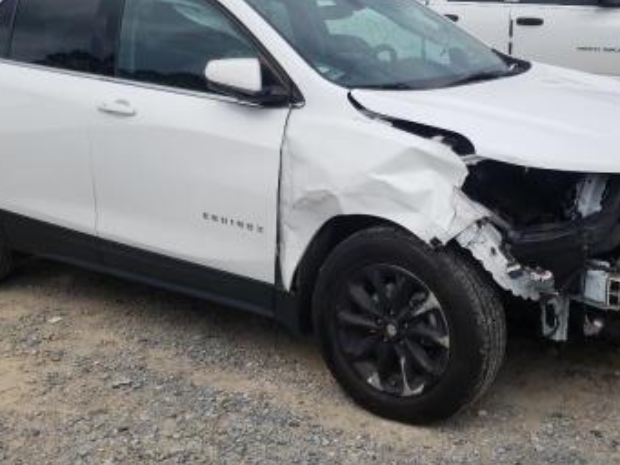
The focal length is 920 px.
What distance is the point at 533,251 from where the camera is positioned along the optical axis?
3258mm

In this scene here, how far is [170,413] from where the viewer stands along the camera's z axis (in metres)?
3.79

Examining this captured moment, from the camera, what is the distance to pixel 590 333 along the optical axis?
351cm

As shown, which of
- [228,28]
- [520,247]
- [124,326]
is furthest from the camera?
[124,326]

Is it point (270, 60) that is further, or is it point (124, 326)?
point (124, 326)

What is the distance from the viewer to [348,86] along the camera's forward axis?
12.2 ft

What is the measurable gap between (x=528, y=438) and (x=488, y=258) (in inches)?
30.0

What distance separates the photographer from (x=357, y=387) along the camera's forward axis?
3.67m

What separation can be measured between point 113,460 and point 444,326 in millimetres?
1317

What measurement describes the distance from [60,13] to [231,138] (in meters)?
1.42

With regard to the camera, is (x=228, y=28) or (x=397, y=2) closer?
(x=228, y=28)

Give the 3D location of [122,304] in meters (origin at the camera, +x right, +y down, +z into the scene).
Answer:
(-1.01, 0.39, 5.03)

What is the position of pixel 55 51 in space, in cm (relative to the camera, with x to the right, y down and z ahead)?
(-126, -90, 463)

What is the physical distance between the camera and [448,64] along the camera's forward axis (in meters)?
4.30

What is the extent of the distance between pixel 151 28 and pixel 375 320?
5.85 feet

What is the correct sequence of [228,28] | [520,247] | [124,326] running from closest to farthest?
1. [520,247]
2. [228,28]
3. [124,326]

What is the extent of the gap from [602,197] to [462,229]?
24.3 inches

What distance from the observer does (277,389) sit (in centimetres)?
397

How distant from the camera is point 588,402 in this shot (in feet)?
12.3

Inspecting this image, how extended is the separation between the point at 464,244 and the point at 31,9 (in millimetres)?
2788

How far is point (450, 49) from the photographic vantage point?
14.8 feet

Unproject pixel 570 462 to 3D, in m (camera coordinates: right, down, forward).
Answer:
(0.95, 0.84, 3.32)
